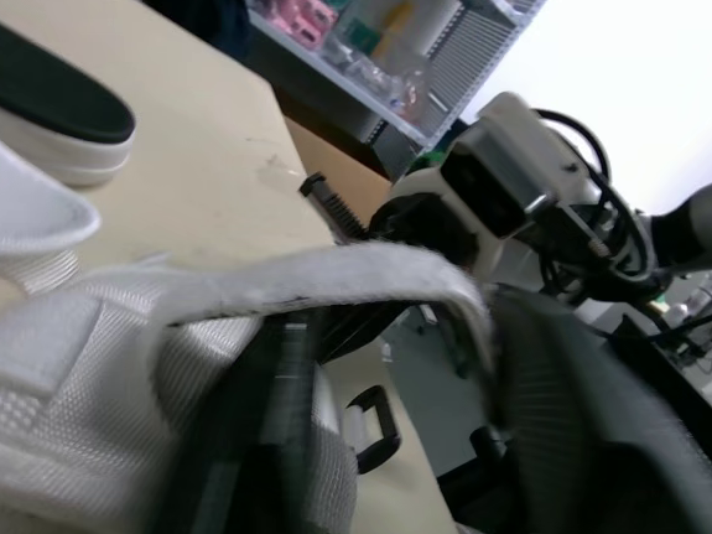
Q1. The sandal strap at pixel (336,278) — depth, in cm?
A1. 7.9 cm.

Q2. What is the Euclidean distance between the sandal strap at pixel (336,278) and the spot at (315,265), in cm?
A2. 0.5 cm.

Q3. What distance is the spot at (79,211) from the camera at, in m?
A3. 0.134 m.

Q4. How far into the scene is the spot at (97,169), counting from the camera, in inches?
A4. 9.3 in.

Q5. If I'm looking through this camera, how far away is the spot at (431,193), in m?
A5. 0.210 m.

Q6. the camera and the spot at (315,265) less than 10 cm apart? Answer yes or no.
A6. Yes.

